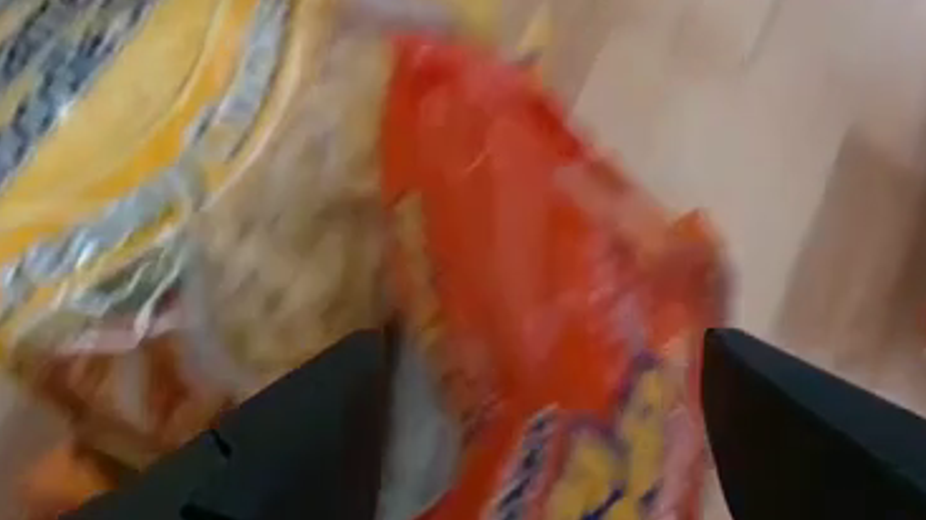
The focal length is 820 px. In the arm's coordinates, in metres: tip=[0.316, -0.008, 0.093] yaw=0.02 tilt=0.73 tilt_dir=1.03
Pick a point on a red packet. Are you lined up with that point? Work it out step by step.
Red packet: at (536, 392)
Spot straight below the gripper: (447, 383)
Error right in the image: about 0.015 m
Error up in the image: about -0.001 m
Image right, in the arm's axes = (cos(yaw), sin(yaw)) = (cos(0.02), sin(0.02)) = (1.000, 0.020)
Image up, in the arm's axes = (-sin(yaw), cos(yaw)) = (-0.020, 1.000)
Move = error right * image right + error up * image up = 0.015 * (1.000, 0.020) + (-0.001) * (-0.020, 1.000) = (0.015, -0.001) m
Goal = tip + move = (0.316, -0.008) + (0.015, -0.001) = (0.331, -0.009) m
Length of the move = sqrt(0.015^2 + (-0.001)^2) = 0.015 m
Lined up (within 0.02 m)? 0.015 < 0.02, so yes
